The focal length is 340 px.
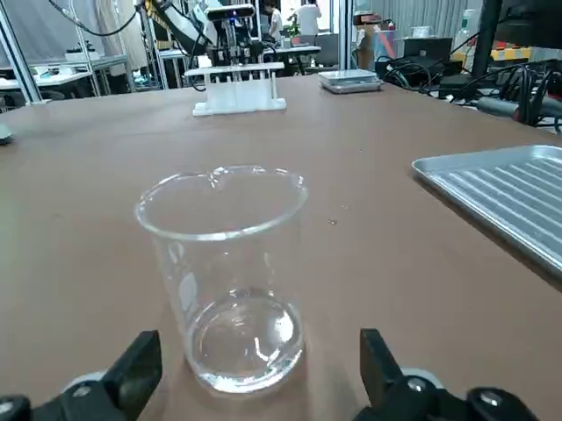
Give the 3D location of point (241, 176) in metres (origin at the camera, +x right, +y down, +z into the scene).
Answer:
(-0.022, -0.019, 0.185)

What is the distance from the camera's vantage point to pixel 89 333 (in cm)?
21.7

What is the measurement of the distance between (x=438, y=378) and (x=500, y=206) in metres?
0.214

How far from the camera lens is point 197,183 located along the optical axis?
0.181m

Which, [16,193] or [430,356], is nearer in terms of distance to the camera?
[430,356]

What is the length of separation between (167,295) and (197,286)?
0.271ft

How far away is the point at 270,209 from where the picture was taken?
0.184 meters

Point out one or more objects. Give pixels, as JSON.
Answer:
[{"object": "beaker", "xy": [224, 277]}]

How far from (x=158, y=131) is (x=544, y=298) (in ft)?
2.273

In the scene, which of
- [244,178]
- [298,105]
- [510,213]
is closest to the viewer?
[244,178]

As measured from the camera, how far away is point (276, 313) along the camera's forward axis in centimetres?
19.7

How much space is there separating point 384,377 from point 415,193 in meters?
0.289

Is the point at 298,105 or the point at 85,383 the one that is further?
the point at 298,105

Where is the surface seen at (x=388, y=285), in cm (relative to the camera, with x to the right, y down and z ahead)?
(7.5, 5.2, 23.8)

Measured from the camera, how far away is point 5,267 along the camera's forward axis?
293mm

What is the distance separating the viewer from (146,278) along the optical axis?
0.871ft

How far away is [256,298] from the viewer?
0.633ft

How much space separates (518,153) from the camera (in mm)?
419
